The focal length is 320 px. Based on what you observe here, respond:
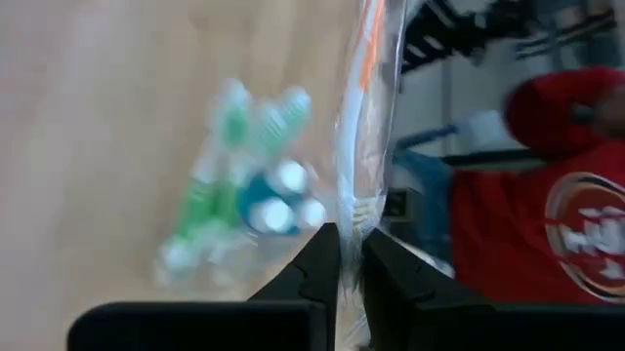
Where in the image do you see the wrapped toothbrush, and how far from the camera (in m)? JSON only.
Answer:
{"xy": [354, 219], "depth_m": 0.100}

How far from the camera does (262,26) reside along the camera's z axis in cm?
36.1

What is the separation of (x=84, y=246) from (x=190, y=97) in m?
0.151

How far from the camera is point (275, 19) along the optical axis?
376 mm

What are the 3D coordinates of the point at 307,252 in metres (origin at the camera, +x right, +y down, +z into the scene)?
(-0.002, 0.019, 0.081)

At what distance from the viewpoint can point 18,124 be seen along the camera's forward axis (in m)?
0.213

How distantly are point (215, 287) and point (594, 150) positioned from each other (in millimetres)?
762

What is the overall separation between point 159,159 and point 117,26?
11.6 cm

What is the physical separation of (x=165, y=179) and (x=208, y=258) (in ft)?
0.259

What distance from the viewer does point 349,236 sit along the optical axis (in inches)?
3.87

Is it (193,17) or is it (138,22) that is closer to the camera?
(138,22)

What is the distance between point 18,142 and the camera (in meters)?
0.212

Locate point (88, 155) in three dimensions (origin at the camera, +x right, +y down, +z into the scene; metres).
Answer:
(-0.171, -0.018, 0.236)

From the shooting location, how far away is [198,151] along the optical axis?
0.292 meters

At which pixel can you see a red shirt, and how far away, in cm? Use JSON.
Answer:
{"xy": [547, 206], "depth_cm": 67.3}

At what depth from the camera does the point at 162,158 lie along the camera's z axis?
27.1cm

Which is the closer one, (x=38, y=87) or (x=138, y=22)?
(x=38, y=87)

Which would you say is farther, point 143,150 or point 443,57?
point 443,57

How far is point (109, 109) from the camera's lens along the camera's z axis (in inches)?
9.83
